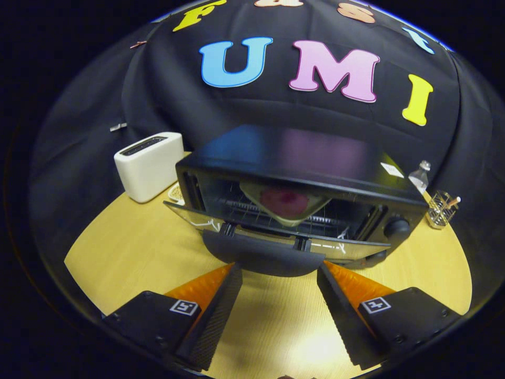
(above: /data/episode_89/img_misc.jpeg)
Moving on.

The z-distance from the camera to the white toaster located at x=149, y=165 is 39 cm.
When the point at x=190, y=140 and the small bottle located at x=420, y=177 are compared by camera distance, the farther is the point at x=190, y=140.
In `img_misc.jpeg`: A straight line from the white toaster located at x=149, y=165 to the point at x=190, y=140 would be 43 cm long.
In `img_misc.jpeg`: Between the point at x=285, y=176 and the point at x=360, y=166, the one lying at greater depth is the point at x=360, y=166.
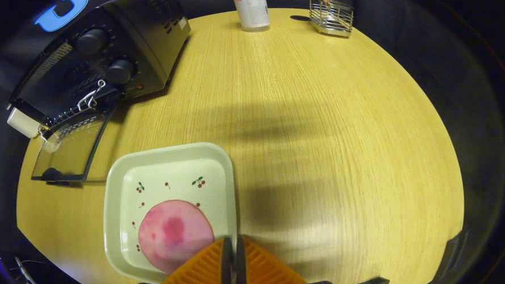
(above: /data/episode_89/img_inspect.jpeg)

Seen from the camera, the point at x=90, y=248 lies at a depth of 14 cm.
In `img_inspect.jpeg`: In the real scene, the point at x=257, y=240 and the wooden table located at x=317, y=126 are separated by 14 cm, point to point.
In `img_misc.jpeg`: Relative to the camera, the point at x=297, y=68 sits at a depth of 52 cm.
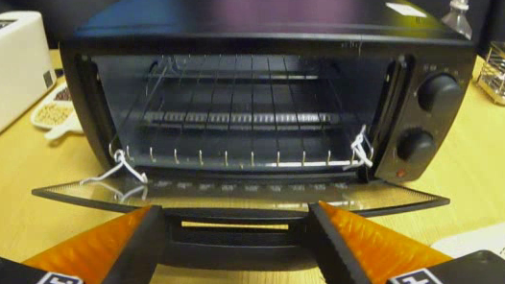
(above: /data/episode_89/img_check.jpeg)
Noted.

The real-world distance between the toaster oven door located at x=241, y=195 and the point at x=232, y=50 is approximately 17 cm.
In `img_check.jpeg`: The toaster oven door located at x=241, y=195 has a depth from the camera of 31 cm.
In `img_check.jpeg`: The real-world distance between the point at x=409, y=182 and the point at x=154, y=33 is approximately 32 cm.
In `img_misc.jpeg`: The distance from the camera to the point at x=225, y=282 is 11 cm.
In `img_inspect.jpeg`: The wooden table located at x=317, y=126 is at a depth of 19 cm.
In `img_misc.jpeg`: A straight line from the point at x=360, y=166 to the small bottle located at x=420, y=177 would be 31 cm long.
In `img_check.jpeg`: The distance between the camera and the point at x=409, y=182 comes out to 33 cm.
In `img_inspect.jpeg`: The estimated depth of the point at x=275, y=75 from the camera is 24 cm.
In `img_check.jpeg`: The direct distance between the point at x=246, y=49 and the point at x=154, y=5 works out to 12 cm.
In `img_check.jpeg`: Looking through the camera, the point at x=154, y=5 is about 25 cm away.
